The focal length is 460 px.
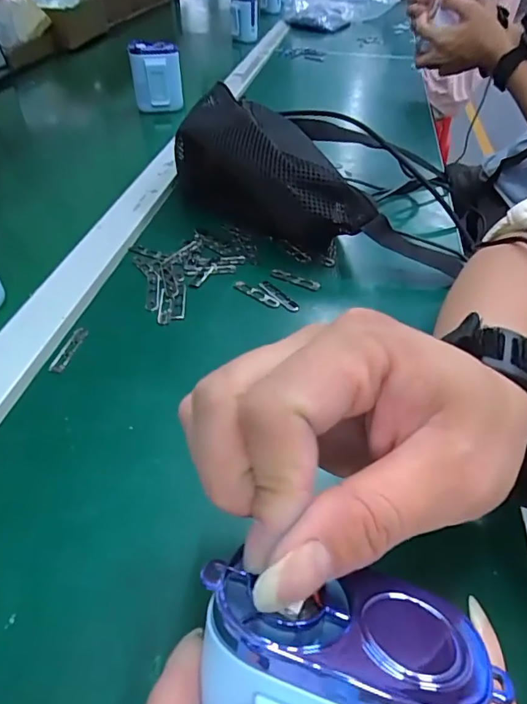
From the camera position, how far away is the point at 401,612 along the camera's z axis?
0.376 feet

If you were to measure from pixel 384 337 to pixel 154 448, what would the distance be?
0.568 feet

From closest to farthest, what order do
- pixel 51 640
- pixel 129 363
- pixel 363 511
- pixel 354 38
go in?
pixel 363 511
pixel 51 640
pixel 129 363
pixel 354 38

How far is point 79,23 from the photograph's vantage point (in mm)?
1108

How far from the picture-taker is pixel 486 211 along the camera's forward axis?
81.0 cm

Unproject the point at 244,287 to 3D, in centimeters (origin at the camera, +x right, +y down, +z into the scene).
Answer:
(-1.5, -5.2, 37.1)

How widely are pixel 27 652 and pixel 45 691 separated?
0.057 ft

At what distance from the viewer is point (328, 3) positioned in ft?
3.819

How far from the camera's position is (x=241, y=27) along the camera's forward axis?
108.6 cm

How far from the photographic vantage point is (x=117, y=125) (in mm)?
773

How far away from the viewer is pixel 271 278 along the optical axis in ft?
1.250

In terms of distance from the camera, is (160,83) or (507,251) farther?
(160,83)

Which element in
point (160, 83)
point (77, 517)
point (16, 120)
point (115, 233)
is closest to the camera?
point (77, 517)

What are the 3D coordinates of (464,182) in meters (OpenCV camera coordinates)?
(0.365, -0.306, 0.832)

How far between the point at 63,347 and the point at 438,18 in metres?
0.729

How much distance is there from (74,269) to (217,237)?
0.129 m

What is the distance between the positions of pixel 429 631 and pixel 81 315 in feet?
1.003

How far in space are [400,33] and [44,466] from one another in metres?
1.303

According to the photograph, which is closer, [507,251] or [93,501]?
[93,501]

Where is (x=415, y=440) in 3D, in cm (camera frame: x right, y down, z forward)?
(4.2, 2.5, 12.8)

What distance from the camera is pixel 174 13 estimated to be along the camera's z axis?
5.135ft

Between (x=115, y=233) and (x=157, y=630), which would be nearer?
(x=157, y=630)

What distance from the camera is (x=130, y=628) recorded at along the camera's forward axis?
0.645 ft
